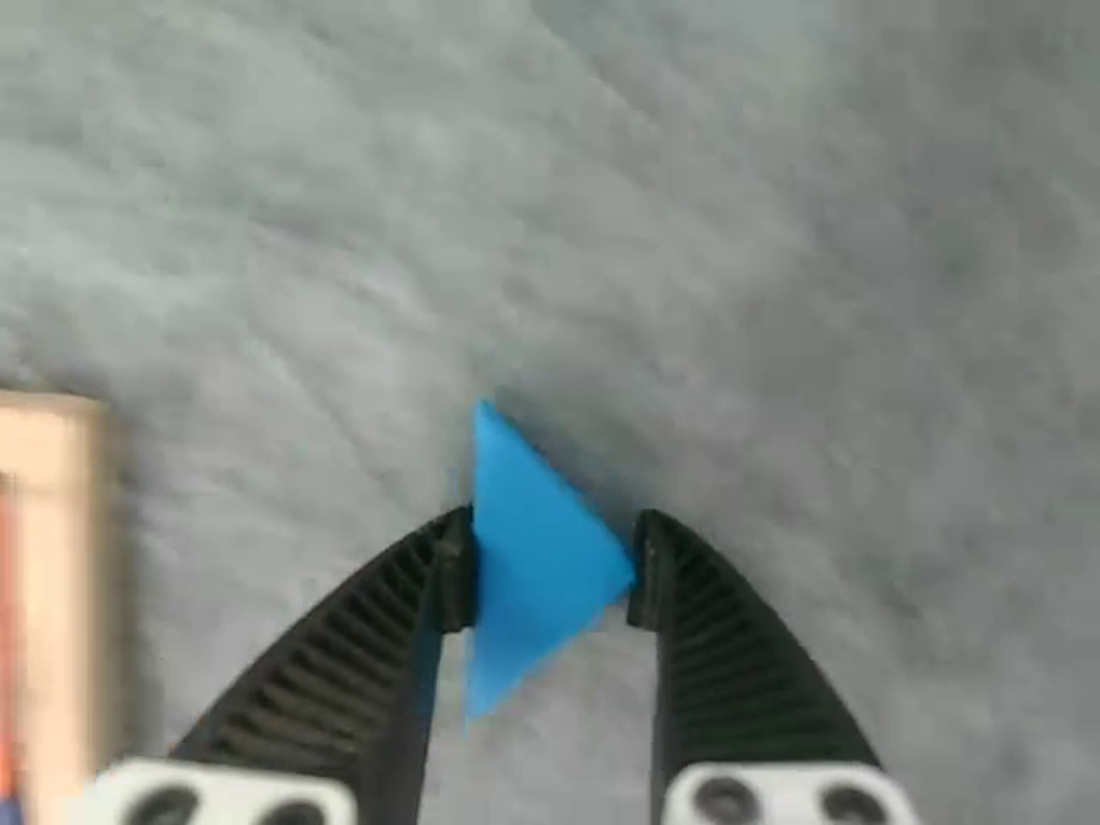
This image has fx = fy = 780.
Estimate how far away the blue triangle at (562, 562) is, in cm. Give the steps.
Actual span: about 2.3 cm
Edge pixels: (479, 560), (631, 564)
Apparent span = sqrt((631 - 479)^2 + (564 - 560)^2) = 152 px
Depth = focal length * actual span / apparent span = 780 * 2.3 / 152 = 11.8 cm
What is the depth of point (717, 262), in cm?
12.1
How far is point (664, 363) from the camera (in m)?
0.12
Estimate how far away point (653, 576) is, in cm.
11.3
